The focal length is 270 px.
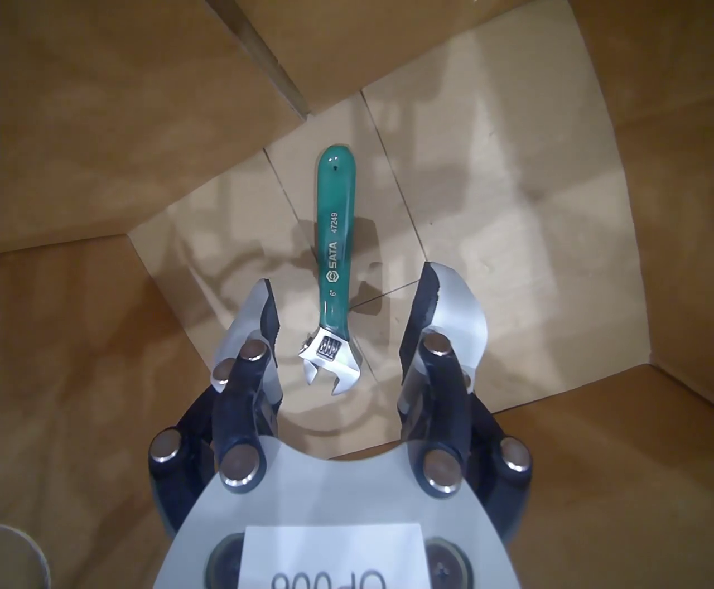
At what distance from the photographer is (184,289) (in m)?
0.188

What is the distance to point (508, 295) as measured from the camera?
0.160 metres

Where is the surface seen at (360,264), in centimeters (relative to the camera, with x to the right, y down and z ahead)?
(0.8, -1.2, 17.0)

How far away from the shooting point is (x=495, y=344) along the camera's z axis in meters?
0.169

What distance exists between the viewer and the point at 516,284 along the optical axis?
6.22 inches

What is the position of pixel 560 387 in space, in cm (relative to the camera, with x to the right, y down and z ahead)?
(14.6, 7.1, 17.2)

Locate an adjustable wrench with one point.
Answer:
(334, 233)

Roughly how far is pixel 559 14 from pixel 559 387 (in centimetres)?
22.2

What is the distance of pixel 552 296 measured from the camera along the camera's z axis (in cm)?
15.7

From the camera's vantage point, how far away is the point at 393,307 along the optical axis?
175 millimetres

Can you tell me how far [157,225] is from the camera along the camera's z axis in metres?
0.180

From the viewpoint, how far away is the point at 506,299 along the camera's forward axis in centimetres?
16.1

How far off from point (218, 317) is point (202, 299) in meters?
0.017

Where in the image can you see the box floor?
(502,222)
